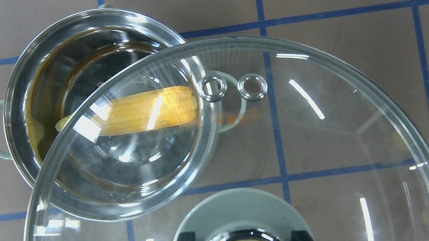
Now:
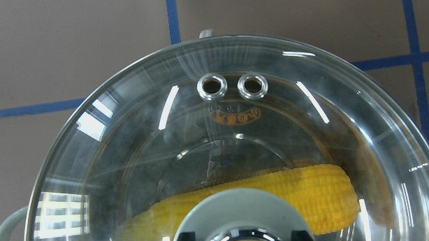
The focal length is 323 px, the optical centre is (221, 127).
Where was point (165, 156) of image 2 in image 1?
[88, 83]
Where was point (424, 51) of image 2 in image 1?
[267, 19]
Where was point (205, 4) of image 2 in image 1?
out of view
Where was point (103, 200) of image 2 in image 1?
[46, 104]
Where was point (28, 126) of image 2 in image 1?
[7, 72]
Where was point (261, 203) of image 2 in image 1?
moved
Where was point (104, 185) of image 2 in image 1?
[46, 95]
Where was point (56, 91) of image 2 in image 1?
[25, 49]
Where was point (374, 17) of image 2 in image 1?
out of view
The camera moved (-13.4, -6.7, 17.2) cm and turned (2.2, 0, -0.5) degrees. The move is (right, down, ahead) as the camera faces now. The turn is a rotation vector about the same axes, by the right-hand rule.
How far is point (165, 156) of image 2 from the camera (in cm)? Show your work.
In image 1: (88, 83)
Lens distortion: small
With the camera's turn undone = (88, 83) rotated by (-2.2, 0, 0.5) degrees = (89, 94)
Shift in x = 89 - 165 = -76 px
Pixels from centre = 89 - 221 = -132 px
Depth = (focal length * move right - pixels from centre * move ahead) / shift = (323 * (-13.4) - (-132) * 17.2) / (-76) = (-4328.2 - (-2270.4)) / (-76) = -2057.8 / (-76) = 27.1 cm
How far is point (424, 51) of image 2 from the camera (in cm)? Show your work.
In image 1: (267, 19)
Lens distortion: small
With the camera's turn undone = (267, 19) rotated by (-2.2, 0, 0.5) degrees = (267, 33)
Shift in x = 267 - 424 = -157 px
Pixels from centre = 267 - 221 = 46 px
Depth = (focal length * move right - pixels from centre * move ahead) / shift = (323 * (-13.4) - 46 * 17.2) / (-157) = (-4328.2 - 791.2) / (-157) = -5119.4 / (-157) = 32.6 cm
